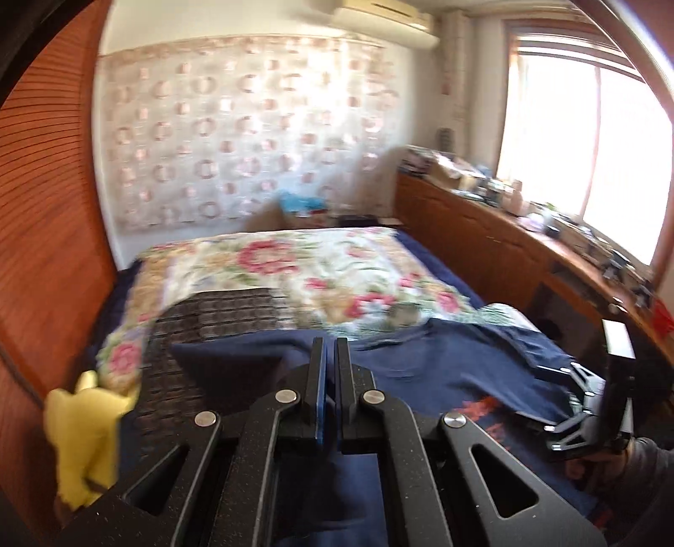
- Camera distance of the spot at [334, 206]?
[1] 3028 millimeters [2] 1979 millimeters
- 2
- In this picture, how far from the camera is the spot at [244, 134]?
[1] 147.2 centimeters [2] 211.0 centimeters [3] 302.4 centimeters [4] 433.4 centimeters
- 1
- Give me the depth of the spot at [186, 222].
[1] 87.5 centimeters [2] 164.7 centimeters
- 2
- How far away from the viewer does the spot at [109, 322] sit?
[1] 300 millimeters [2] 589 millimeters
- 2
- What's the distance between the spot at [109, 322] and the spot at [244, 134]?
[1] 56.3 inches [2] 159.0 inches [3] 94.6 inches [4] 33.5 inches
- 1
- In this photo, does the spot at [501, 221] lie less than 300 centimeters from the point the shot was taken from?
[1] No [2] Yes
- 2
